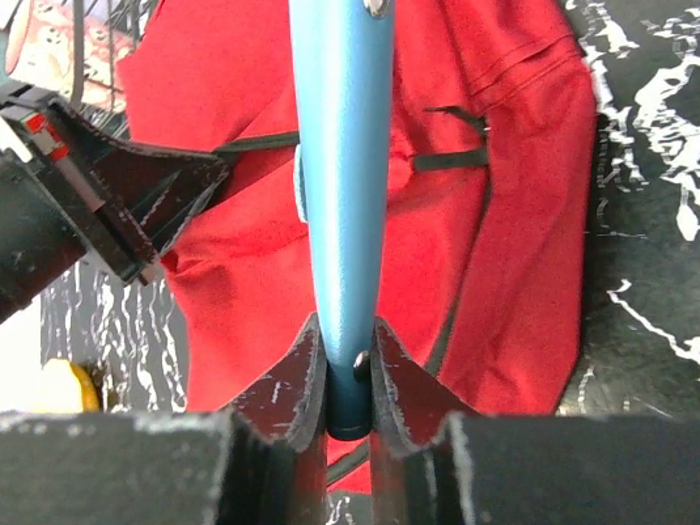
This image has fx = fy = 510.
The distance from the camera to pixel (603, 26) comes out to 27 cm.
Out of pixel (213, 101) and pixel (156, 343), closest to the camera is pixel (213, 101).
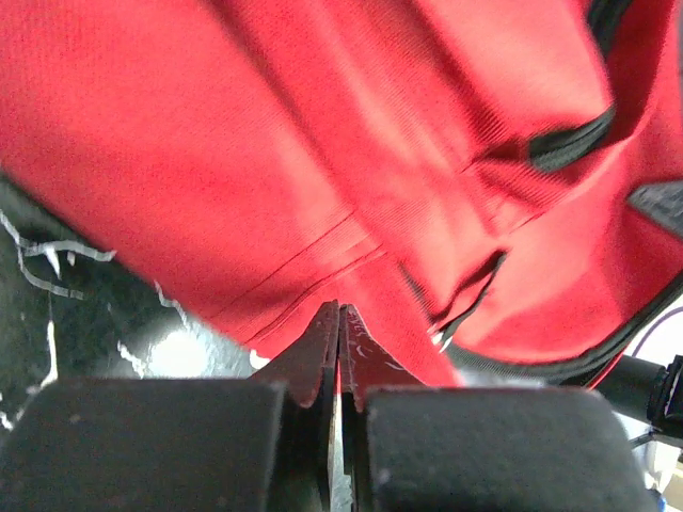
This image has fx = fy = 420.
The distance from the camera to pixel (263, 62) comes out to 13 cm.
Out of pixel (98, 372) and pixel (581, 115), closest to the camera is pixel (98, 372).
